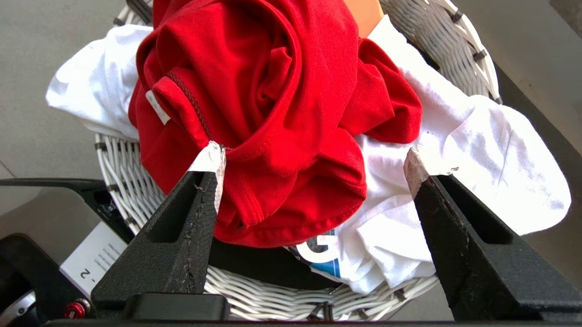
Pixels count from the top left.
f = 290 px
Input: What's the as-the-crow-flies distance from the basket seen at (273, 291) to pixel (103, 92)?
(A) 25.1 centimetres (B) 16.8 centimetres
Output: A
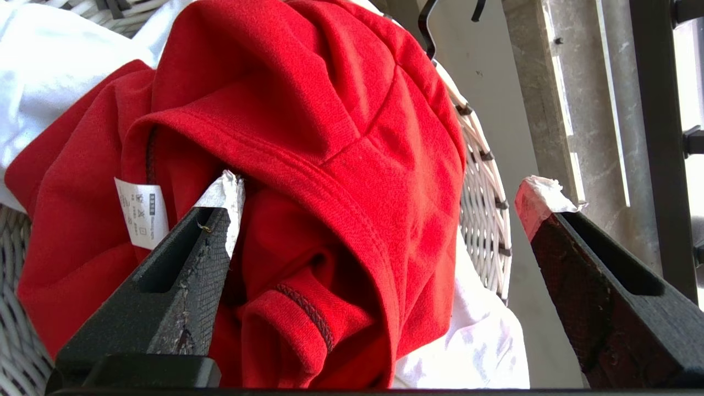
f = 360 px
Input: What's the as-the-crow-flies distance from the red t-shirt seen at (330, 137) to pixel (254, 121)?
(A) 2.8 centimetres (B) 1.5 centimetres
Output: A
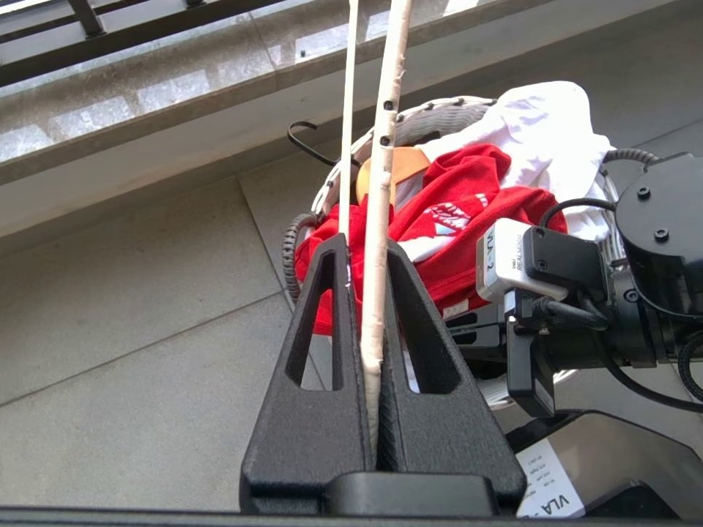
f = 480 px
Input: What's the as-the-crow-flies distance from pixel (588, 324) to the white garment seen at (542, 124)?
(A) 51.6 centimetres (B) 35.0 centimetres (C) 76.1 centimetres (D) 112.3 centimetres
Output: B
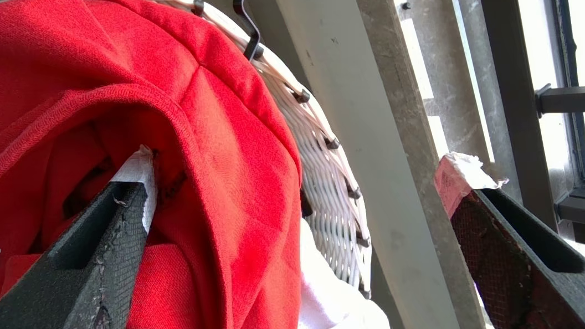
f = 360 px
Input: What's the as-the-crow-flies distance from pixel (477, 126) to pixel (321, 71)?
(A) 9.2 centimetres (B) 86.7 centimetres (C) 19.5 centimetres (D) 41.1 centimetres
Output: C
